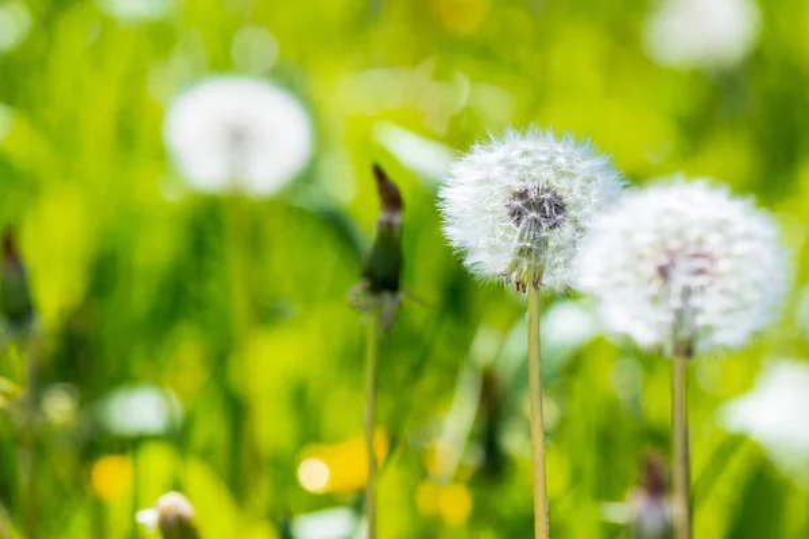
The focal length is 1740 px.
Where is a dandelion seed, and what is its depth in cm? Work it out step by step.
Pixel: (685, 268)
Edges: (577, 260), (785, 276)
Span in pixels = √((785 - 577)² + (276 - 260)²) = 209 px
True span ≈ 4.2 cm
Depth = focal length · true span / span in pixels = 1740 · 4.2 / 209 = 35.0 cm
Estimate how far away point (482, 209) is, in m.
0.38
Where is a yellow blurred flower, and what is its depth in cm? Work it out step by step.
Pixel: (339, 464)
Edges: (298, 480), (388, 445)
Span in pixels = √((388 - 298)² + (480 - 445)²) = 97 px
True span ≈ 3.1 cm
Depth = focal length · true span / span in pixels = 1740 · 3.1 / 97 = 55.6 cm
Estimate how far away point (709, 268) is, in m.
0.35
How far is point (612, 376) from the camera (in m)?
0.62
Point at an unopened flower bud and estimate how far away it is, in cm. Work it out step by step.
Pixel: (383, 256)
Edges: (380, 167), (382, 325)
Span in pixels = √((382 - 380)² + (325 - 167)²) = 158 px
True span ≈ 3.8 cm
Depth = focal length · true span / span in pixels = 1740 · 3.8 / 158 = 41.8 cm
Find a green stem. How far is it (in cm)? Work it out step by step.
Pixel: (236, 344)
Edges: (236, 196), (244, 492)
Span in pixels = √((244 - 236)² + (492 - 196)²) = 296 px
True span ≈ 10.4 cm
Depth = focal length · true span / span in pixels = 1740 · 10.4 / 296 = 61.1 cm
